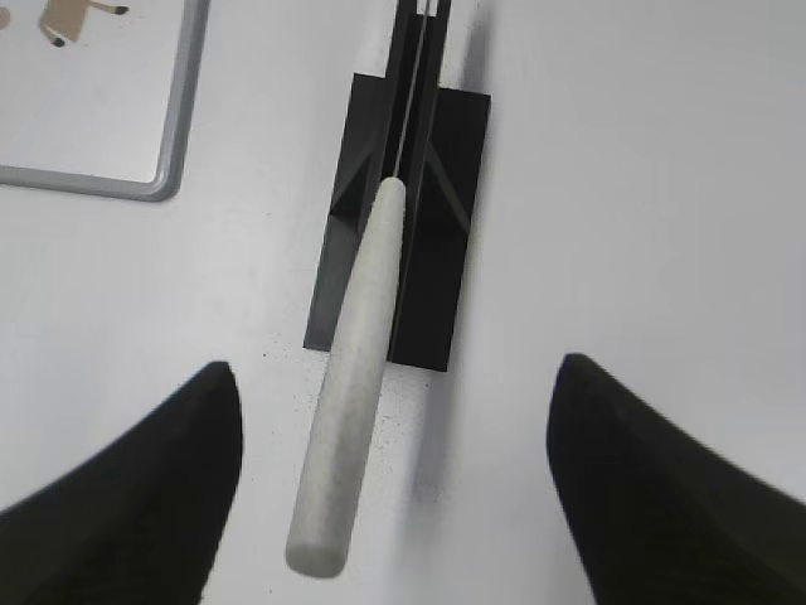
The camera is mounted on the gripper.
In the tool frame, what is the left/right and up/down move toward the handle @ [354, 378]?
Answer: Shift 0.013 m left and 0.032 m down.
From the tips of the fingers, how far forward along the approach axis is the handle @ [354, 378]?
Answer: Roughly 0.059 m ahead of the tips.
